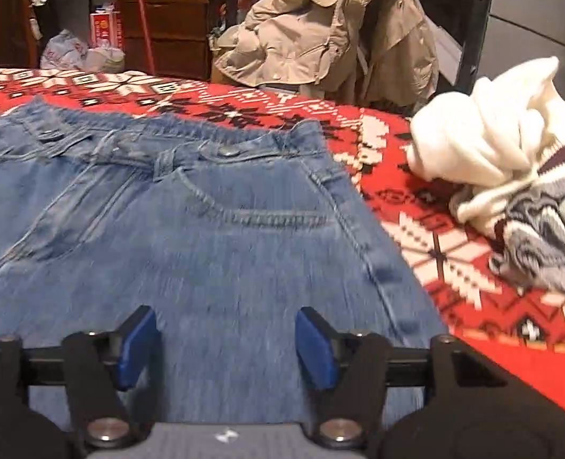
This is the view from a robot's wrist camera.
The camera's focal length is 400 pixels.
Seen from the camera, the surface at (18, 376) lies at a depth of 6 cm.
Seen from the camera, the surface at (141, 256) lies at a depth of 20 cm.
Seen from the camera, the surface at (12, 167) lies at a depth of 26 cm.
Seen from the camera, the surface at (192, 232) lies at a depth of 22 cm.
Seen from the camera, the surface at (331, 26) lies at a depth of 79 cm.
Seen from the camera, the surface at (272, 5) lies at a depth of 97 cm.
